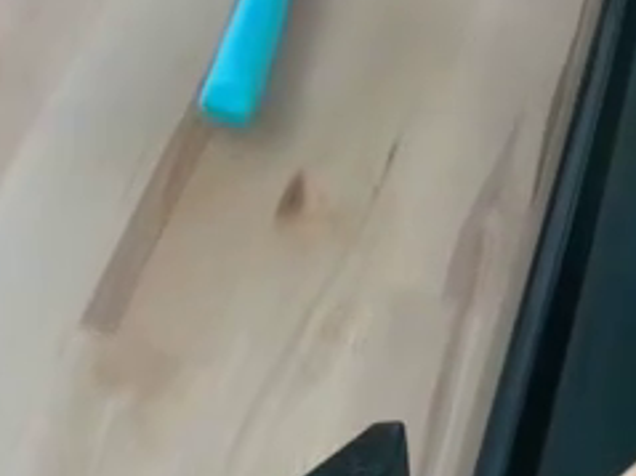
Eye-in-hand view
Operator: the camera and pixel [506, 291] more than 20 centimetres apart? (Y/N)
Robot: Y
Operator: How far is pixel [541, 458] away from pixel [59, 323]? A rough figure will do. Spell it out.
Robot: sixteen centimetres
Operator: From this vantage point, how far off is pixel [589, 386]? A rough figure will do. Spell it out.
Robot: twenty-nine centimetres
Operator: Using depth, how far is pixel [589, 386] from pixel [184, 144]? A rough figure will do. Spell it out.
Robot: seventeen centimetres
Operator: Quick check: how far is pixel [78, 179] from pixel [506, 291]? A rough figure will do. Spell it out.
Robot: fifteen centimetres
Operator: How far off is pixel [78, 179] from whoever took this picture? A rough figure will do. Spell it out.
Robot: thirty-two centimetres
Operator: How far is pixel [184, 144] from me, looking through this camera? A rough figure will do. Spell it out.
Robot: thirty-three centimetres
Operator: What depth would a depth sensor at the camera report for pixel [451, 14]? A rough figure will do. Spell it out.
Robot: thirty-six centimetres
